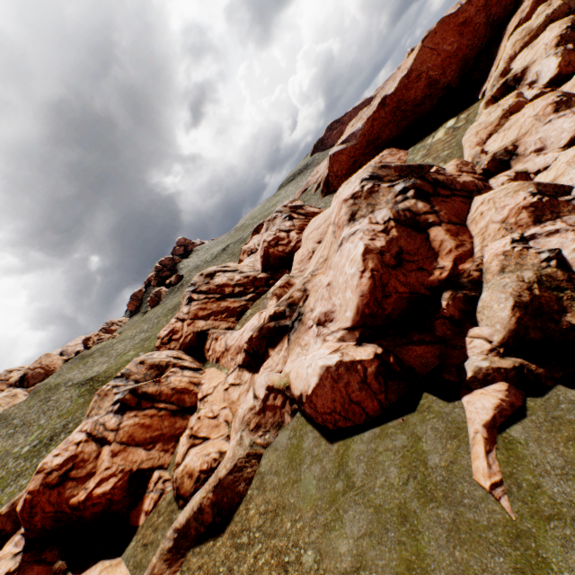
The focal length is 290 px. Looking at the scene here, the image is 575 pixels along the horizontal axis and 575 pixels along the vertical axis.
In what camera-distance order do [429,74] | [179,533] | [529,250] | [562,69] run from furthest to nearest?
[429,74] > [562,69] > [179,533] > [529,250]

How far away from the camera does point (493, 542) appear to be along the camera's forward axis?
798cm

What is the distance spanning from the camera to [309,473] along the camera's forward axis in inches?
523

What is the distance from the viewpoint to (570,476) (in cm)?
795

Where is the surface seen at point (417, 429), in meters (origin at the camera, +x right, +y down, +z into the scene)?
(5.19, 5.69, 11.49)

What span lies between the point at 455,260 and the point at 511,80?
25092mm

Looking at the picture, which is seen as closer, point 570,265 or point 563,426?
point 563,426

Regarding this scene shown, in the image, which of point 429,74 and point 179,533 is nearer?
point 179,533

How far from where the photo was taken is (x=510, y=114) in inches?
929

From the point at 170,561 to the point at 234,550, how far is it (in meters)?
4.28

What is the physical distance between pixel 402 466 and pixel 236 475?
9.04 meters

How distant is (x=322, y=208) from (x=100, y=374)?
4843cm

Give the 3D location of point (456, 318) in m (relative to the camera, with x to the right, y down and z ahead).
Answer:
(7.84, 1.43, 13.30)

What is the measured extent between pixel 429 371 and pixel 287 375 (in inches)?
327

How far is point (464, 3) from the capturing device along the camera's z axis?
1687 inches

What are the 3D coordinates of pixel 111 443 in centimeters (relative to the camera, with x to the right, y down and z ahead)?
(-1307, 1160, 2139)

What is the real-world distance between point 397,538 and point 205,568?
31.5 feet

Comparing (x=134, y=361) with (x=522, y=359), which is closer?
(x=522, y=359)

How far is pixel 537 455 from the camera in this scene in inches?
341

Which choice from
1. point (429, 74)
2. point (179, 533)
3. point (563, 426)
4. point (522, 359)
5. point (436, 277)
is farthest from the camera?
point (429, 74)

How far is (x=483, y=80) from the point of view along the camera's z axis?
39188 mm

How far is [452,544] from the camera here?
8477 millimetres

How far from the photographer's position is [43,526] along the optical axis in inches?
746
